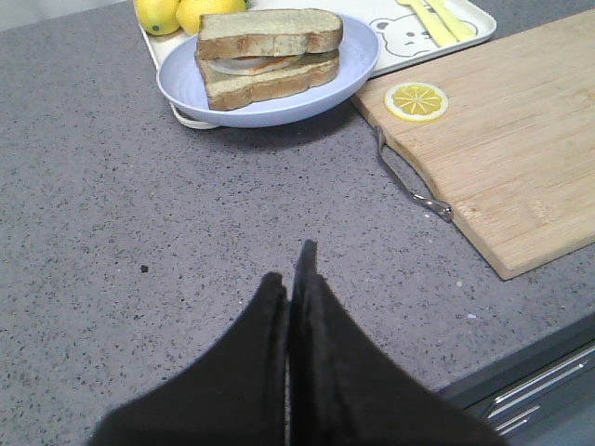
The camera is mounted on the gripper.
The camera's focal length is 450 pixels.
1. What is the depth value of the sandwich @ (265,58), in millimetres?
445 millimetres.
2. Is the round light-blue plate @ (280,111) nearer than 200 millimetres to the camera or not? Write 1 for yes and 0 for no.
0
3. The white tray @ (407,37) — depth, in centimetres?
54.1 centimetres.
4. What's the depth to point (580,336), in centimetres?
33.5 centimetres.
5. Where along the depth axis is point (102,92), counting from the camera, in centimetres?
51.6 centimetres.
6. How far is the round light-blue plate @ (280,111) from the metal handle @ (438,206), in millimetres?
149 millimetres.
